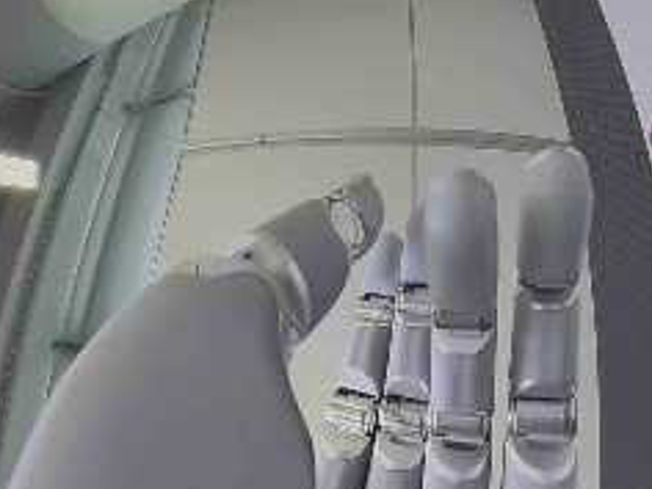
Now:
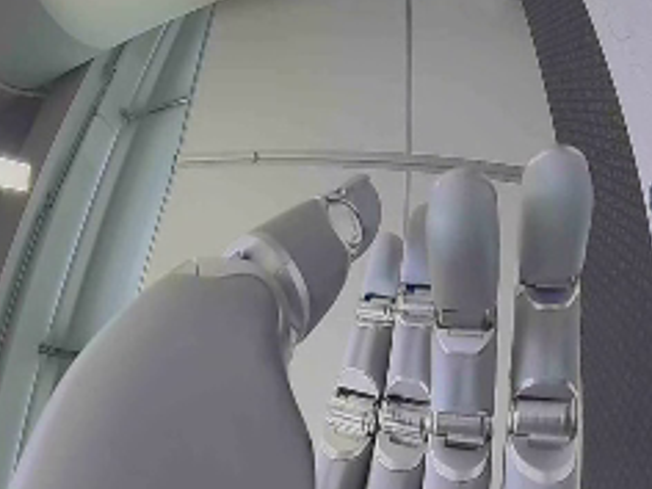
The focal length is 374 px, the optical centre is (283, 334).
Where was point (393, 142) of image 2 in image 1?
[399, 117]
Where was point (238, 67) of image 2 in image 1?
[242, 52]
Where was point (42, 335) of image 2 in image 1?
[56, 330]
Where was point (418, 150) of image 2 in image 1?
[424, 124]
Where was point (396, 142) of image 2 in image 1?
[402, 117]
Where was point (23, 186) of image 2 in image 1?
[31, 184]
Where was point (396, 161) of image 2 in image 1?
[403, 136]
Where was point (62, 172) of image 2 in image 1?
[69, 168]
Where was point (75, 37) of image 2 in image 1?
[76, 33]
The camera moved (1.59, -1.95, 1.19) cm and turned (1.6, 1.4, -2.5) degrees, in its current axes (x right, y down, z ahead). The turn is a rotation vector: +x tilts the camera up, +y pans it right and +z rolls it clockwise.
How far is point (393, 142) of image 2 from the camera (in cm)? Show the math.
Same point in image 1: (399, 117)
Lens distortion: too large to triangulate
Estimated depth: about 99.4 cm
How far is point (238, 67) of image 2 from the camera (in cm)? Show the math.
Same point in image 1: (242, 52)
Lens distortion: too large to triangulate
Estimated depth: about 125.8 cm
